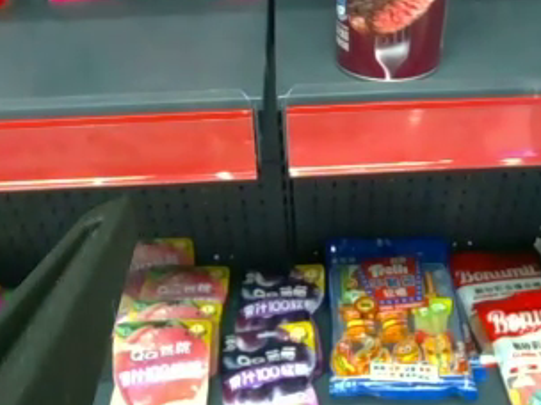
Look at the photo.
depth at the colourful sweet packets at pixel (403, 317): 66.8 centimetres
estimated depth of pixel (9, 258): 80.5 centimetres
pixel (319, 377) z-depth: 64.1 centimetres
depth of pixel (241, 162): 33.4 centimetres
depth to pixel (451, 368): 60.8 centimetres
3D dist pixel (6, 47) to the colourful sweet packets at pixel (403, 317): 48.6 centimetres
